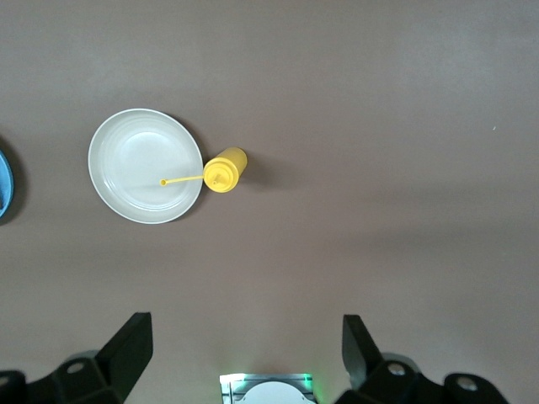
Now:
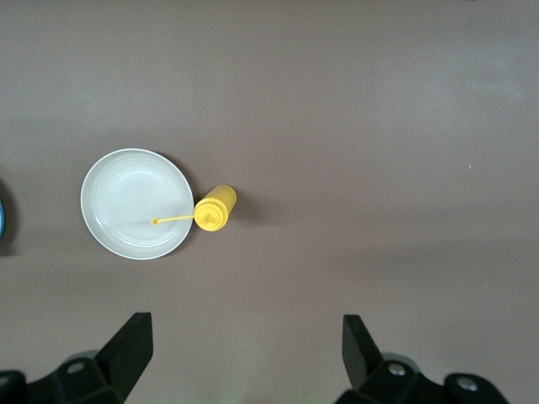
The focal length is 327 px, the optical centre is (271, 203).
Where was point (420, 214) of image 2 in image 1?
[439, 178]
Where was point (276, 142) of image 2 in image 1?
[289, 102]
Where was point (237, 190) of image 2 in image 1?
[248, 153]
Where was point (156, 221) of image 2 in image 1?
[164, 182]
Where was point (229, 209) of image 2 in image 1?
[240, 171]
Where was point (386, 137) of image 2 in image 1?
[405, 96]
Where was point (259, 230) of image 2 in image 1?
[271, 194]
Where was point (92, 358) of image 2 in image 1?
on the gripper
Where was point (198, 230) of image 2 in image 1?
[208, 192]
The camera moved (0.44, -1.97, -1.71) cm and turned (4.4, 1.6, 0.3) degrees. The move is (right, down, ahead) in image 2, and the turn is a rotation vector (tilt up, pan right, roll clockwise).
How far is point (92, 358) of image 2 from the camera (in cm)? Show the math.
Match in image 1: it moves with the camera, so can't triangulate
Depth ≈ 11.2 cm
